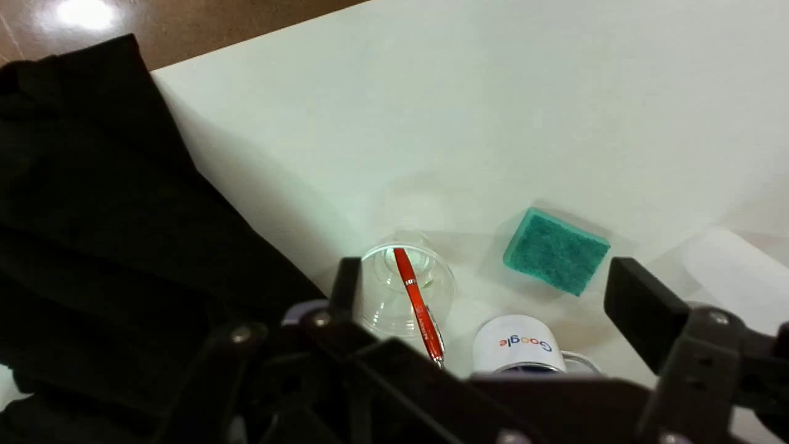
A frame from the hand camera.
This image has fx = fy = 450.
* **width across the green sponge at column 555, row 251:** 8.2 cm
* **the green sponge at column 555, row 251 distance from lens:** 42.5 cm
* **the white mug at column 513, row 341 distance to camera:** 43.0 cm
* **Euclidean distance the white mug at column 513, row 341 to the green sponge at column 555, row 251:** 9.3 cm
